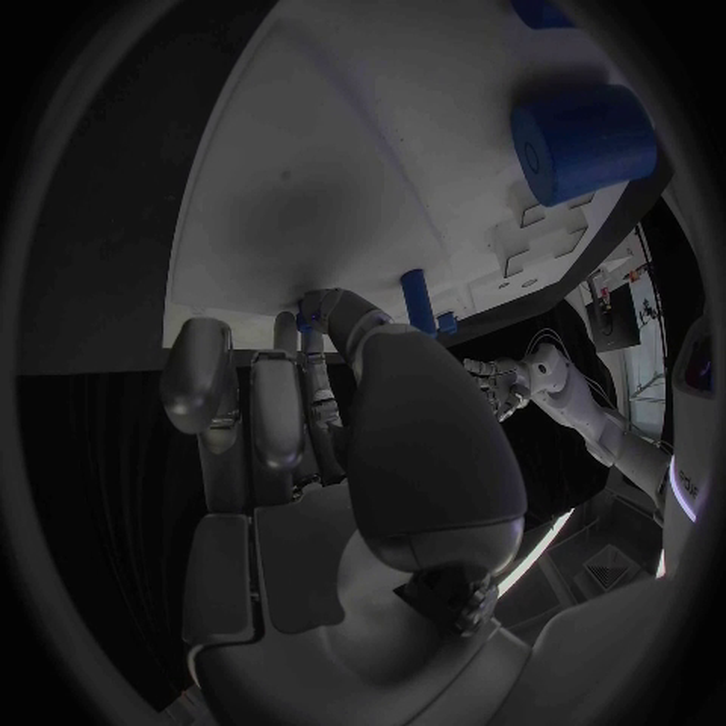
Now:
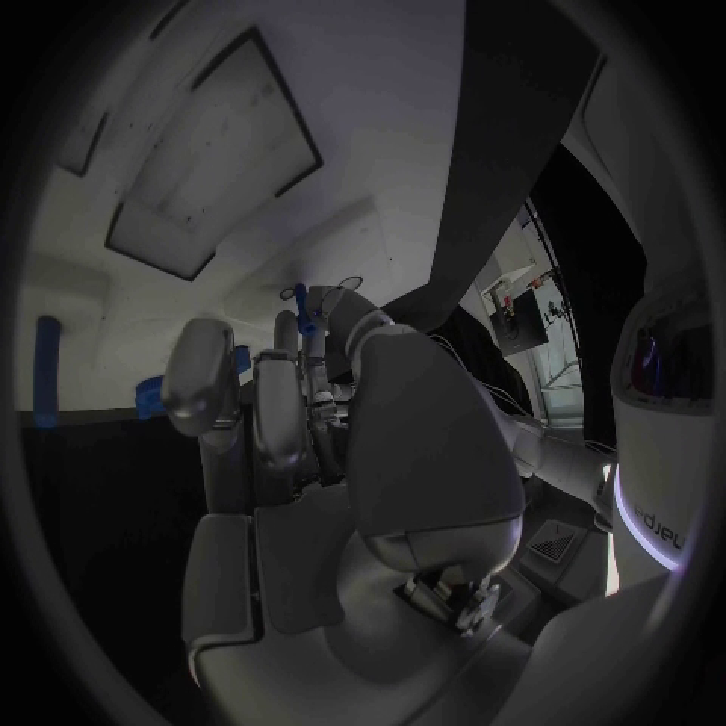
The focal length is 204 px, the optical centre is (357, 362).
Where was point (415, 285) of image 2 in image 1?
[551, 282]
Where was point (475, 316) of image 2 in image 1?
[573, 306]
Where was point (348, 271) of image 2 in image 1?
[534, 276]
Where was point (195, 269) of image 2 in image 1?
[510, 274]
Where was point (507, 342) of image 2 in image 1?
[601, 337]
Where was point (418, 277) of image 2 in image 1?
[556, 278]
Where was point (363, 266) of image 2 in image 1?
[541, 274]
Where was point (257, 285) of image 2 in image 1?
[495, 277]
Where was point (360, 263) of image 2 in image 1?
[541, 273]
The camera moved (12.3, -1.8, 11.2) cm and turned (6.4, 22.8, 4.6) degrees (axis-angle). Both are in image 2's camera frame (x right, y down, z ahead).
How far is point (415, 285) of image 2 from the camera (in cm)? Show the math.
In image 1: (551, 282)
Lens distortion: too large to triangulate
Depth ≈ 23.5 cm
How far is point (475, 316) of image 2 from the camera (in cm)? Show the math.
In image 1: (573, 306)
Lens distortion: too large to triangulate
Depth ≈ 143.2 cm
